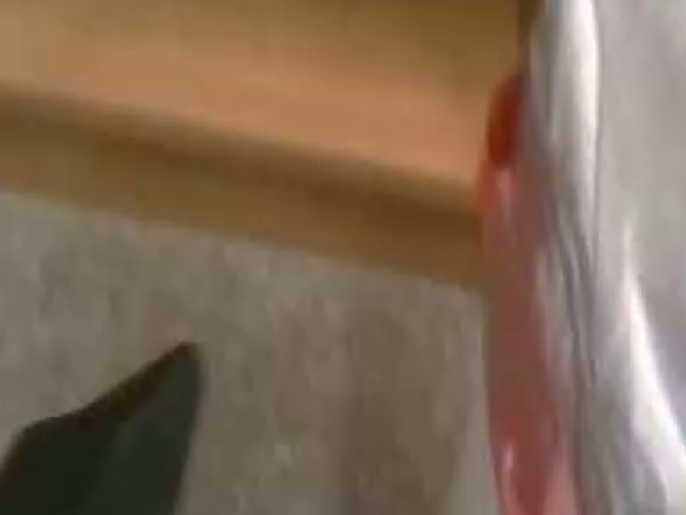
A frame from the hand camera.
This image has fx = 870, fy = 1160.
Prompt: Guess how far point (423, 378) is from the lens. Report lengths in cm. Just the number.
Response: 43.0

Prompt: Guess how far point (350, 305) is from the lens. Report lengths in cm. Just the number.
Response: 44.4

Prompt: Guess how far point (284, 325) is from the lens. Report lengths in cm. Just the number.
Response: 43.4

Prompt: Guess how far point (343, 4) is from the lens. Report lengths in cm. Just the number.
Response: 45.8

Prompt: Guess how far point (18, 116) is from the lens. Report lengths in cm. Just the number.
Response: 41.8

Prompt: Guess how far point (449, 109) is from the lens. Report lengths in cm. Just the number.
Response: 43.1

